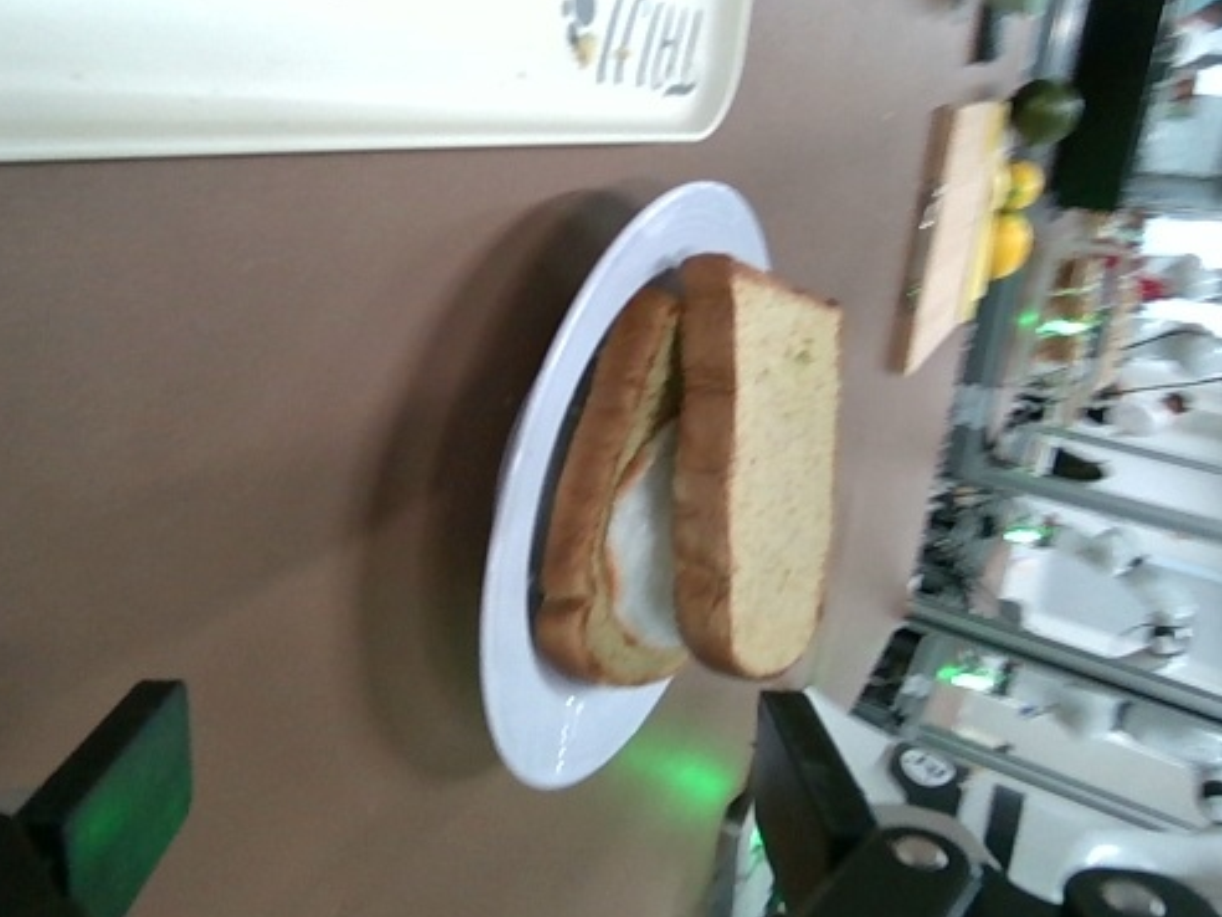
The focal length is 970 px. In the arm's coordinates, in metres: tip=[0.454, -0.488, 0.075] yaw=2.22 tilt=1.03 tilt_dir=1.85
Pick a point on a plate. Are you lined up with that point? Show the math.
Plate: at (562, 731)
Where the gripper would land, going straight down: (160, 591)
Offset right in the image ≈ 0.120 m
Offset up in the image ≈ -0.121 m
Image right, in the arm's axes = (cos(yaw), sin(yaw)) = (cos(2.22), sin(2.22)) = (-0.605, 0.797)
Image up, in the arm's axes = (-sin(yaw), cos(yaw)) = (-0.797, -0.605)
Move = offset right × image right + offset up × image up = 0.120 × (-0.605, 0.797) + (-0.121) × (-0.797, -0.605) = (0.024, 0.169) m
Goal = tip + move = (0.454, -0.488) + (0.024, 0.169) = (0.478, -0.319) m
Distance to move = √(0.024² + 0.169²) = 0.171 m
Lined up (within 0.02 m)? 0.171 ≥ 0.02, so no
